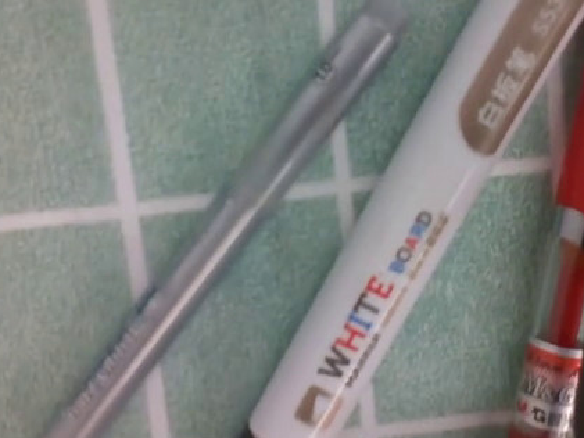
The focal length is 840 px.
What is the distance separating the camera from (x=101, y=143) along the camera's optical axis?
0.16 metres

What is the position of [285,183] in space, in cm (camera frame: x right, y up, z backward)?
(-0.1, 0.6, -15.2)

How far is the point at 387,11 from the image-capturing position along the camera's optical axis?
148 millimetres

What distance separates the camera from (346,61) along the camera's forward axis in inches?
5.79

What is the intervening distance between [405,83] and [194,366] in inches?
2.63

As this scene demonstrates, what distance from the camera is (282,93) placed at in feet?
0.50

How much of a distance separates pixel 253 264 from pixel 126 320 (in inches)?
1.00

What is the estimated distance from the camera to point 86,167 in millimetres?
157

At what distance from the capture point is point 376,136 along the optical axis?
15.5 centimetres

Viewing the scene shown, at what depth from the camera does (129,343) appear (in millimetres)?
155

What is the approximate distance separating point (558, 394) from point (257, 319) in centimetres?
5.7

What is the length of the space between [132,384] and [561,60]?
0.10 m

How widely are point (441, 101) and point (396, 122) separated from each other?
0.040 ft

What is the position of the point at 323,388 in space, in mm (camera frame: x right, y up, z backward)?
(6, -30, -150)

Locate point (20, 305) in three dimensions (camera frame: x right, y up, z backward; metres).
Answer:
(-0.051, -0.016, -0.162)

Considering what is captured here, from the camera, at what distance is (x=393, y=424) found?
165 mm

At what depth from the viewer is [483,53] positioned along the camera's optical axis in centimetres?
14.2
